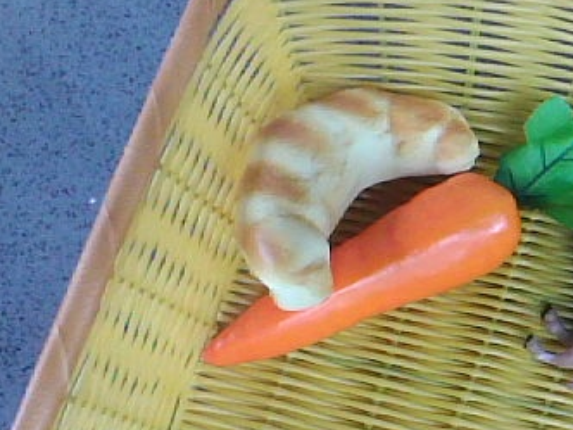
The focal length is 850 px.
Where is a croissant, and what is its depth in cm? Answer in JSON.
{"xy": [349, 140], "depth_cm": 34.0}
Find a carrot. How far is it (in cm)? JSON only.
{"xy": [456, 230], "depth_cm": 33.5}
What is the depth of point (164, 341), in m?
0.337
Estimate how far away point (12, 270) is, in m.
0.379
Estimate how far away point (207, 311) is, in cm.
35.7
